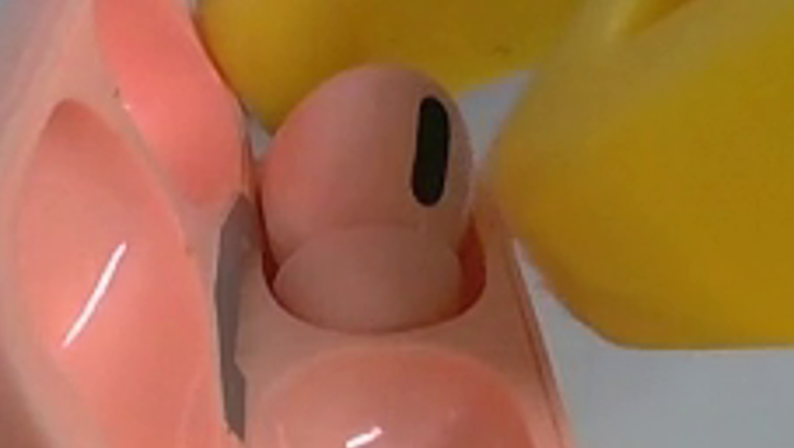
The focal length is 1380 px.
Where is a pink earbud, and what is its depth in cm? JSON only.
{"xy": [369, 166], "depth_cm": 9.1}
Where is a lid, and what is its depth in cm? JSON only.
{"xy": [29, 334], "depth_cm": 5.6}
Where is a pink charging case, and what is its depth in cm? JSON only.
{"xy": [82, 411], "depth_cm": 5.8}
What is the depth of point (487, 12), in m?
0.119
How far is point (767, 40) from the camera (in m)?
0.061
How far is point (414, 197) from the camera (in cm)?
9.1
